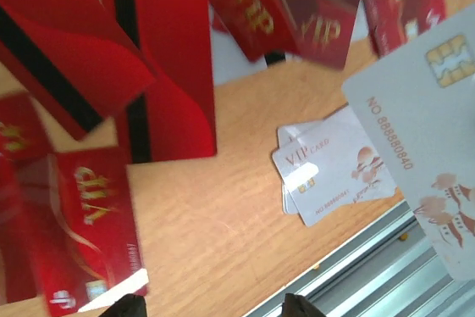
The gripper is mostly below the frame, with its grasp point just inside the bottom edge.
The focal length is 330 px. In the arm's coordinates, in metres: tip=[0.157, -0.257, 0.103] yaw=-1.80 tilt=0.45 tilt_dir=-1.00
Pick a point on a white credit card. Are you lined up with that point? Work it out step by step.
White credit card: at (418, 102)
Going straight down, the gripper lands at: (161, 233)
Gap right in the picture ≈ 0.056 m
Gap up in the picture ≈ 0.060 m
Picture right, in the arm's axes = (cos(yaw), sin(yaw)) = (cos(-1.80), sin(-1.80)) = (-0.227, -0.974)
Picture up, in the arm's axes = (-sin(yaw), cos(yaw)) = (0.974, -0.227)
Move = gap right × picture right + gap up × picture up = 0.056 × (-0.227, -0.974) + 0.060 × (0.974, -0.227) = (0.046, -0.068) m
Target = tip + move = (0.157, -0.257) + (0.046, -0.068) = (0.203, -0.325) m
Distance to move = √(0.046² + (-0.068)²) = 0.082 m
Lined up (within 0.02 m)? 0.082 ≥ 0.02, so no
